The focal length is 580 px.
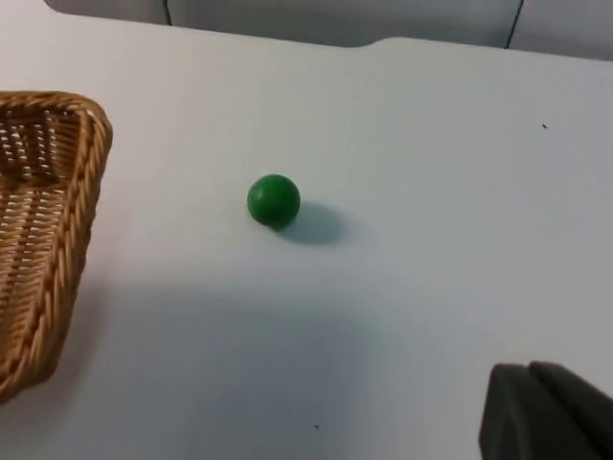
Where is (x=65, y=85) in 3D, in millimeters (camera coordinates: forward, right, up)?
(604, -246, 165)

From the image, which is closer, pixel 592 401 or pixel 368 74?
pixel 592 401

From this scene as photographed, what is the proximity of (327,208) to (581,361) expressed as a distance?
22.9cm

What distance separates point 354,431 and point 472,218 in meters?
0.212

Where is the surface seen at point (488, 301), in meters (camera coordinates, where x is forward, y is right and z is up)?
(0.449, 0.140, -0.042)

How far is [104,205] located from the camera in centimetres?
50.9

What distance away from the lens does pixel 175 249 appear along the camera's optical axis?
481 mm

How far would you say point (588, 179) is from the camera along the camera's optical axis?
0.522 m

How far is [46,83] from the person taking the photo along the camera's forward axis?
0.606m

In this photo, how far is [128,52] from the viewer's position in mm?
636

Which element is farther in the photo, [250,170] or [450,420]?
[250,170]

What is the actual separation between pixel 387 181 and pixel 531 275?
0.145 m

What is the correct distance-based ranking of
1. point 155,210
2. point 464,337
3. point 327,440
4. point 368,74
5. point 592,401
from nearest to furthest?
point 592,401 → point 327,440 → point 464,337 → point 155,210 → point 368,74

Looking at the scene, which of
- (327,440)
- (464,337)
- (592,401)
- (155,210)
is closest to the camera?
(592,401)

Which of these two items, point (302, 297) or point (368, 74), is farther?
point (368, 74)

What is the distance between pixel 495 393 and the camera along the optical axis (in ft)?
0.377

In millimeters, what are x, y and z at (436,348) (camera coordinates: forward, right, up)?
(427, 95, -74)

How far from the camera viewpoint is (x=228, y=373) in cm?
41.6

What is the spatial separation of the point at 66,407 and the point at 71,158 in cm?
18.2

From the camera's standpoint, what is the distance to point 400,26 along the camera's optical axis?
2.227 ft

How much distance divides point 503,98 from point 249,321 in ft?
1.141

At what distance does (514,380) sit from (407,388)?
12.24 inches

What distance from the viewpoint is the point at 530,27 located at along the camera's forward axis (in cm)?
64.7
